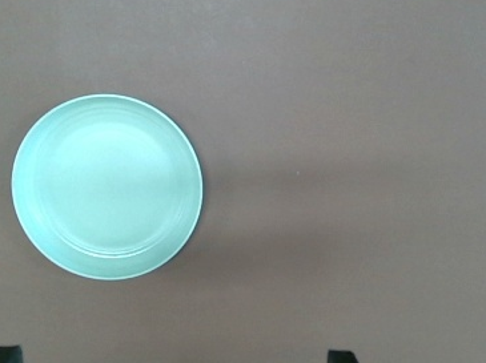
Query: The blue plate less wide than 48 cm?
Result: yes
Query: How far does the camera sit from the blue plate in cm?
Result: 55.4 cm, roughly.
